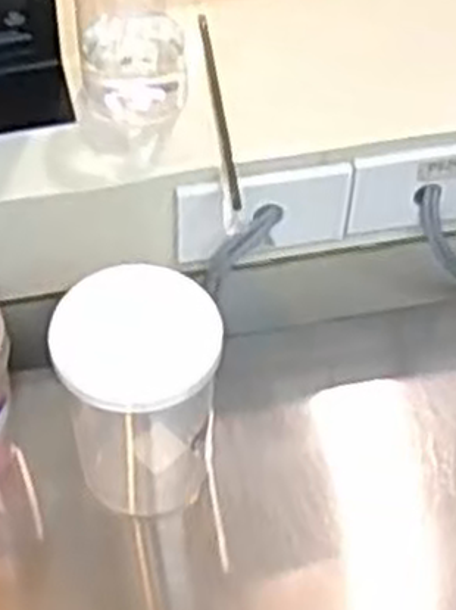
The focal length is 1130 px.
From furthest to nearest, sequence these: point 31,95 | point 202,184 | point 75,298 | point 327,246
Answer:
point 31,95 > point 327,246 > point 202,184 > point 75,298

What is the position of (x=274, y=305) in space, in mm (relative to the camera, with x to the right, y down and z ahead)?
(35, 0, 873)

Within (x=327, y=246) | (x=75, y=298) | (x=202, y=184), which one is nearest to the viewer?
(x=75, y=298)

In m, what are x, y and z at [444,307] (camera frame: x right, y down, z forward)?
(0.166, 0.001, 0.887)

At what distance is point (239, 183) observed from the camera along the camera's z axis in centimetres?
75.1

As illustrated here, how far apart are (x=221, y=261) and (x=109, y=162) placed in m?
0.104

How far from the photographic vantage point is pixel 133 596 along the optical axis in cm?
86.4

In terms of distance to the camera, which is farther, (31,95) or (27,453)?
(31,95)

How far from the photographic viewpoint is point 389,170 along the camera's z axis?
774mm

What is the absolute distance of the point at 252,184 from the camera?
754mm

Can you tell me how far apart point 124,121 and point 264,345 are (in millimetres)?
227

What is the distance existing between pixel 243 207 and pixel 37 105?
1.008 feet

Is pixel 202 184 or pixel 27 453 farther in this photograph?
pixel 27 453

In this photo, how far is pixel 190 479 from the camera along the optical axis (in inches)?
30.44

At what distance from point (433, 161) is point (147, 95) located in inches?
7.82

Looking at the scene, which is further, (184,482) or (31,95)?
(31,95)

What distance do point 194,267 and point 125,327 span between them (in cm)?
12.8

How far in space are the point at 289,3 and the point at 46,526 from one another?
44.0cm

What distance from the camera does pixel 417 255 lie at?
2.802 feet

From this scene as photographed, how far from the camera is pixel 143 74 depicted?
77.0 centimetres

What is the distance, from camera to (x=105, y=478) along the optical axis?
77.0 cm

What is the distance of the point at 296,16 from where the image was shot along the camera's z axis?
0.871 m

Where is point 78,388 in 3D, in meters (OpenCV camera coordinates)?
(-0.089, 0.049, 0.669)
